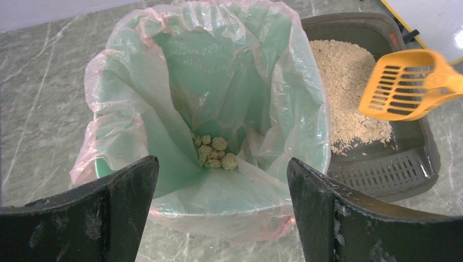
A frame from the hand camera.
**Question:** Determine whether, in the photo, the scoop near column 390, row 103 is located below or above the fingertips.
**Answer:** above

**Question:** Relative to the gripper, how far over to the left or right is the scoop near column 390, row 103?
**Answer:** 23.8cm to the right

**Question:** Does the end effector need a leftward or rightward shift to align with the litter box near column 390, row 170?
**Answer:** right

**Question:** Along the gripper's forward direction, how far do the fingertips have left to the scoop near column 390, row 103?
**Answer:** 17.1cm

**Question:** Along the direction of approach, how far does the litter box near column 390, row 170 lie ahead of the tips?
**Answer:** 11.8cm

